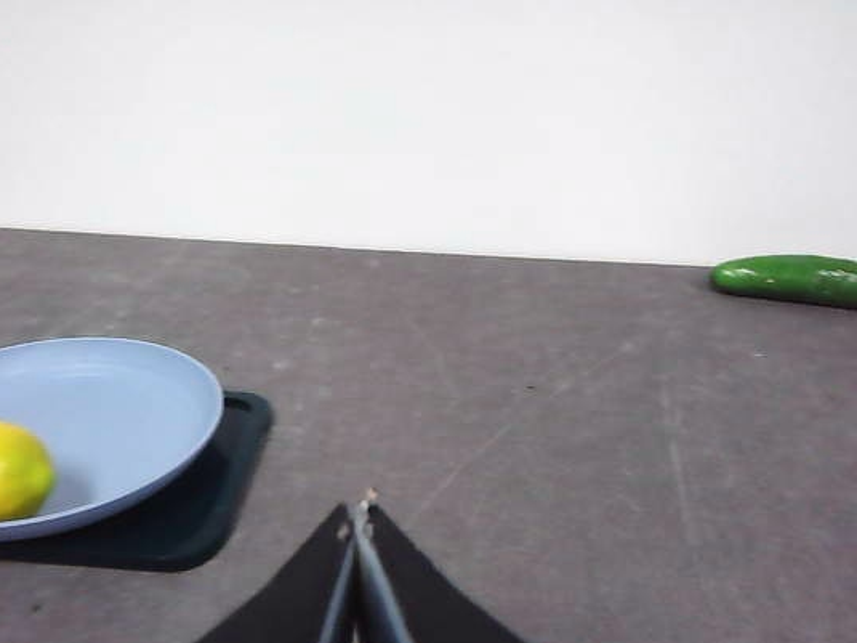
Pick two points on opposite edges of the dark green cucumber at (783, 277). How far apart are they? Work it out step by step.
Physical size ≈ 4.2 cm
Opposite edges: (781, 299), (786, 255)
Size in pixels = sqrt((786 - 781)^2 + (299 - 255)^2) = 44 px
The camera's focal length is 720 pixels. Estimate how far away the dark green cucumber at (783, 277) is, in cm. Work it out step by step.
Depth = focal length * physical size / size in pixels = 720 * 4.2 / 44 = 68.7 cm
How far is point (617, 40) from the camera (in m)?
0.686
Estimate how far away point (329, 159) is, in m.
0.757
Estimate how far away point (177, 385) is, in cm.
47.2
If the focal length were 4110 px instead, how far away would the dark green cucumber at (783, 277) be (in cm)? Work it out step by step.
Depth = focal length * physical size / size in pixels = 4110 * 4.2 / 44 = 392.3 cm
